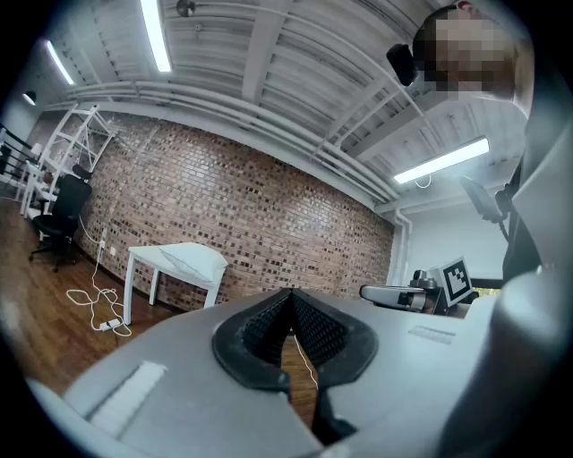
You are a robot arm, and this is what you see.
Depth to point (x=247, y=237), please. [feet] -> 5.2 ft
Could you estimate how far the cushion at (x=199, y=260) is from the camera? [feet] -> 2.8 ft
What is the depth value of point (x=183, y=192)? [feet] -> 4.5 ft
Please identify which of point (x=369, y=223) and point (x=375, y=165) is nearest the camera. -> Point (x=375, y=165)
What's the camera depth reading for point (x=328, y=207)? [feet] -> 6.7 ft
